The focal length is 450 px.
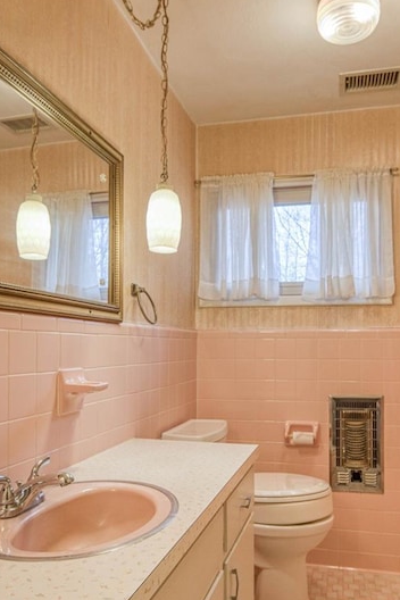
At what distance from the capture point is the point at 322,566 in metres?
2.26

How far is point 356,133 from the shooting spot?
2.43 metres

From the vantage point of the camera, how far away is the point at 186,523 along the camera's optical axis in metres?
0.88

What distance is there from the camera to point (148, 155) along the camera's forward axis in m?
2.00

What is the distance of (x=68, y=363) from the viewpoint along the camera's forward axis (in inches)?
53.4

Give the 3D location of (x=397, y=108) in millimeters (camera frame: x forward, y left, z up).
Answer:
(2379, -1065, 1022)

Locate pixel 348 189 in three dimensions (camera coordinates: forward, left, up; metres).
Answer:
(2.39, -0.81, 0.59)

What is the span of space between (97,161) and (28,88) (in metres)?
0.36

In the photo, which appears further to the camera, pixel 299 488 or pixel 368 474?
pixel 368 474

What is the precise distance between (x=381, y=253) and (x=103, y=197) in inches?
58.0

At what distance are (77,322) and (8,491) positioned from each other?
0.57 meters

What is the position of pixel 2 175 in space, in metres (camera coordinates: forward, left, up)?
(1.14, 0.47, 0.30)

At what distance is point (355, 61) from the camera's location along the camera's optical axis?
2.05 m

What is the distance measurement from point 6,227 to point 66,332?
13.9 inches

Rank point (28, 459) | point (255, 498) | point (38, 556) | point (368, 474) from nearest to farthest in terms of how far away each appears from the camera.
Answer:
point (38, 556), point (28, 459), point (255, 498), point (368, 474)

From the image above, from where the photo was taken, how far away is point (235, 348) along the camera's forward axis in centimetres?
251

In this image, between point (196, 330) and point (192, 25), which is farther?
point (196, 330)

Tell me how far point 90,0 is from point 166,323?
1.28 meters

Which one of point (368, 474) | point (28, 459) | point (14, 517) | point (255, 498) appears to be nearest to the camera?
point (14, 517)

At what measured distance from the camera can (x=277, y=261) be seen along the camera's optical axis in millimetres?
2480

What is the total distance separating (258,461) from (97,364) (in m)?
1.31

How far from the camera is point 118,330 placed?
5.52 feet

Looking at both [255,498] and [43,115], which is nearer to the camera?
[43,115]
